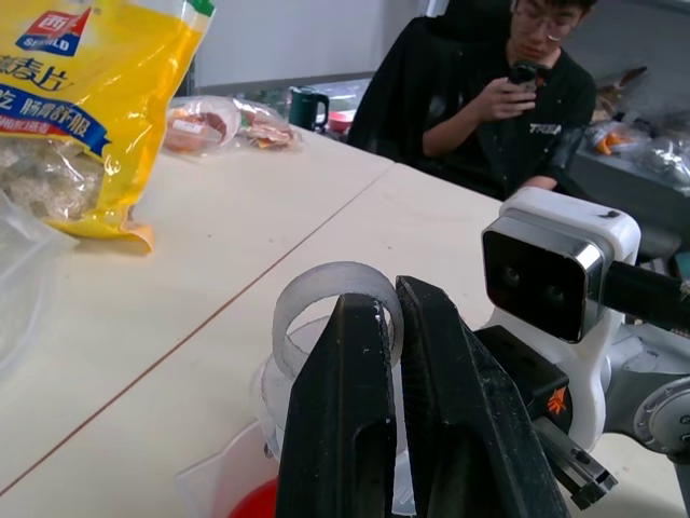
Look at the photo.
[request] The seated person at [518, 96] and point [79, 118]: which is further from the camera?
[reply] seated person at [518, 96]
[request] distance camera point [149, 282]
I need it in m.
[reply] 0.367
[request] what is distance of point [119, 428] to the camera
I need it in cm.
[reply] 25.8
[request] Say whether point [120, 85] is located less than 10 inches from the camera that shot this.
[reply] No.
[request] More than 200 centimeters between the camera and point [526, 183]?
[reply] No.
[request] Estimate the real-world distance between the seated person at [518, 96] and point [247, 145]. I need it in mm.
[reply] 653
